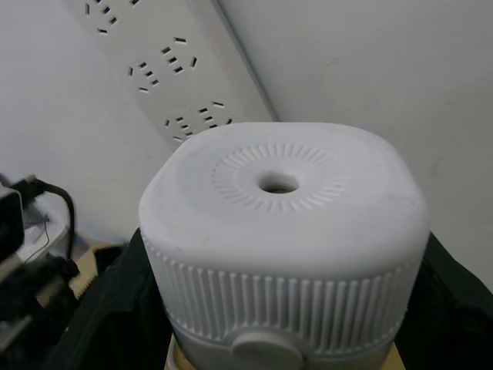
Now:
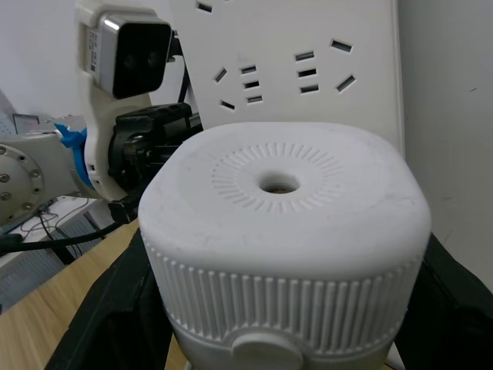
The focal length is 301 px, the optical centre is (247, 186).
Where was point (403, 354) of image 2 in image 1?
on the gripper
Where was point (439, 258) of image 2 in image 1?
on the gripper
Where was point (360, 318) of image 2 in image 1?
on the gripper
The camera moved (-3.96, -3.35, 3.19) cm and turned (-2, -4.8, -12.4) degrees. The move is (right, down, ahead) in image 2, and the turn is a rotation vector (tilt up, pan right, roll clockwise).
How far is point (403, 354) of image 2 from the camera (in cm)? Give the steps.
Match in image 1: it moves with the camera, so can't triangulate
Depth by eye ≈ 7.1 cm
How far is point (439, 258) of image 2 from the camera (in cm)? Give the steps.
Match in image 1: it moves with the camera, so can't triangulate
Depth by eye ≈ 6.7 cm
